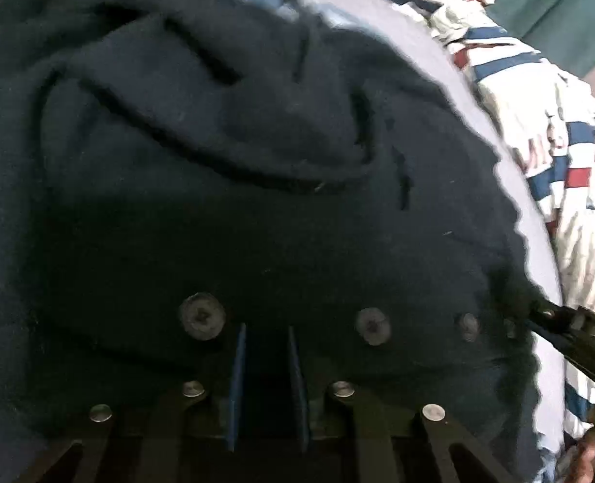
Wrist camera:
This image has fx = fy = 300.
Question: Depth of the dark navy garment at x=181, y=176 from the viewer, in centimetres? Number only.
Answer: 12.1

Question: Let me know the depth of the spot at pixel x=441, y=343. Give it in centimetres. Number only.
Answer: 15.7

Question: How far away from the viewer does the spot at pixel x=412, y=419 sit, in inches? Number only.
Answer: 2.9

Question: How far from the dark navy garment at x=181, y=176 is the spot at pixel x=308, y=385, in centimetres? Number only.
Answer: 9.8

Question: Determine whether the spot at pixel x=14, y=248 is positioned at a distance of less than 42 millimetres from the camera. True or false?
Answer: False

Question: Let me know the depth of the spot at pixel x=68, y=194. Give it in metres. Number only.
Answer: 0.097

